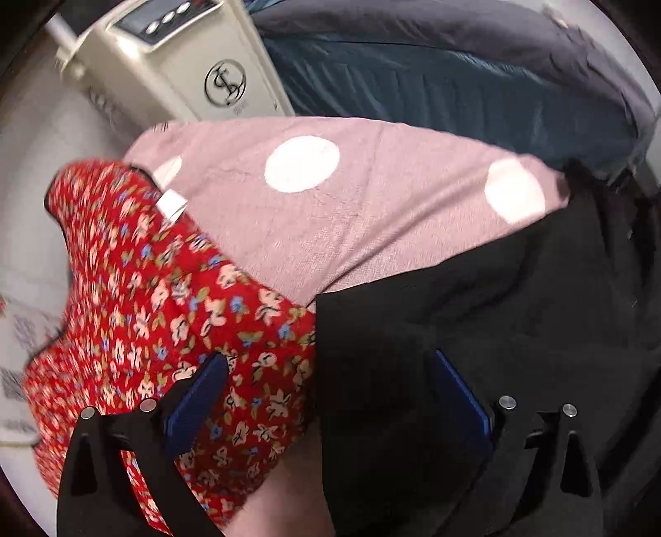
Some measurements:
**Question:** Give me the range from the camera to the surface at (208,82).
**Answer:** 0.469m

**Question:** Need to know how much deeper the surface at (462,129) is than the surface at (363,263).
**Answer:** 0.433m

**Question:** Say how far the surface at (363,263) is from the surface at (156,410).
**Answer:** 0.171m

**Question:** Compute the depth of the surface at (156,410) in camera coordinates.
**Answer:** 0.061m

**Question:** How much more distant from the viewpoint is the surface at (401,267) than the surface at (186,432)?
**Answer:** 0.125m

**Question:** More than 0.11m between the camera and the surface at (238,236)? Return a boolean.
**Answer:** True

